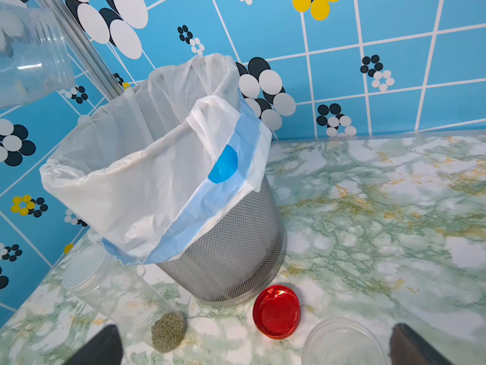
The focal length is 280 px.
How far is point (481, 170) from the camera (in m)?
0.417
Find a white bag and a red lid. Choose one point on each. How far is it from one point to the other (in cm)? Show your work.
White bag: at (154, 167), depth ≈ 23.8 cm
Red lid: at (275, 310), depth ≈ 37.7 cm
Gap in the image plane ≈ 21.1 cm
Depth gap = 37.7 - 23.8 = 13.9 cm
Total distance = √(gap in the image plane² + depth gap²) = √(21.1² + 13.9²) = 25.3 cm
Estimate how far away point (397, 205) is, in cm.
42.8
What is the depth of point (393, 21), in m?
0.441
